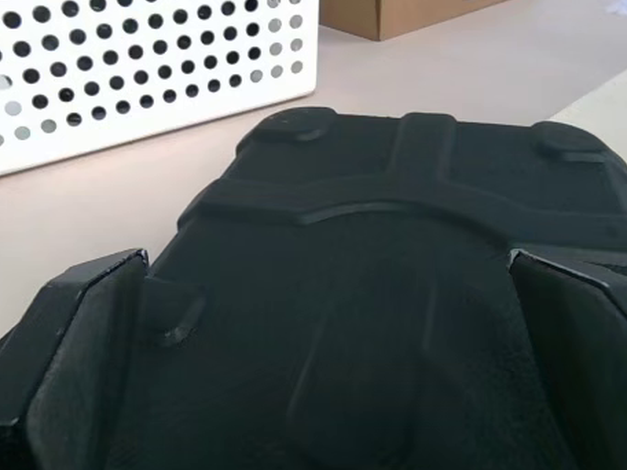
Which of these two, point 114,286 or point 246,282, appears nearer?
point 114,286

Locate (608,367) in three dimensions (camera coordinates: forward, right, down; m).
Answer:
(0.075, 0.040, 0.018)

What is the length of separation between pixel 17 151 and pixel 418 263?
254mm

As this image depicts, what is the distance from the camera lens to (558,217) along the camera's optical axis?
13.9 cm

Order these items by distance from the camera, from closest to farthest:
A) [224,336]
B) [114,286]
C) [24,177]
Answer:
[114,286] < [224,336] < [24,177]

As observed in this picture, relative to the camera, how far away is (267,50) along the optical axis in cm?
33.8

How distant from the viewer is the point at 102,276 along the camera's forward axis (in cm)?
8.0

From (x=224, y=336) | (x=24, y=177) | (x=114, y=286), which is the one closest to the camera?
(x=114, y=286)

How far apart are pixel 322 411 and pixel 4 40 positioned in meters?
0.264

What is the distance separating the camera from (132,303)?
92 millimetres

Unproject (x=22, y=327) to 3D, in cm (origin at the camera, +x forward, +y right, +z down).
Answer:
(6.6, -3.7, 1.2)

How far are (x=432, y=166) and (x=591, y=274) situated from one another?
84mm

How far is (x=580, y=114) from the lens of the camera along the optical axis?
13.09 inches

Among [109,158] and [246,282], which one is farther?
[109,158]

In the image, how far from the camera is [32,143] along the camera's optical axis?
29.2 cm

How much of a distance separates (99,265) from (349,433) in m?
0.050

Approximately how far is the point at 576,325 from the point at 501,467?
25 mm

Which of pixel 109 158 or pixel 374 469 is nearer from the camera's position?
pixel 374 469

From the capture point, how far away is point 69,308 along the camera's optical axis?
0.226 feet

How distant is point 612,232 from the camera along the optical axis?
13.4cm

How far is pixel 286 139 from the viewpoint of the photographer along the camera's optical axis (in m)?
0.188

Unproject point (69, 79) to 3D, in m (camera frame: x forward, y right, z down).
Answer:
(0.287, -0.133, -0.085)

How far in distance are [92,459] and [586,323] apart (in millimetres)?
72
